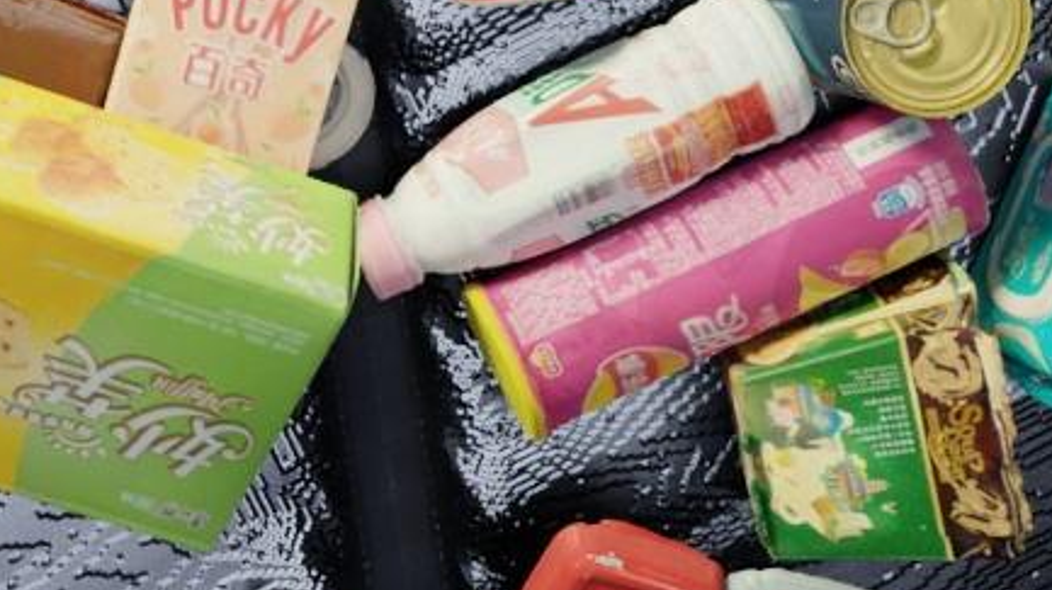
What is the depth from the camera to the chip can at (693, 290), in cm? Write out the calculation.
Edges: (490, 367), (961, 144)
True size across the view ≈ 21.8 cm
Size in the image = sqrt((961 - 490)^2 + (367 - 144)^2) = 521 px
Focal length ≈ 2230 px
Depth = focal length * true size / size in the image = 2230 * 21.8 / 521 = 93.3 cm
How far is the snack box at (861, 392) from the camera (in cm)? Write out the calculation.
Edges: (730, 402), (1010, 402)
True size across the view ≈ 11.8 cm
Size in the image = 1010 - 730 = 280 px
Depth = focal length * true size / size in the image = 2230 * 11.8 / 280 = 94.0 cm
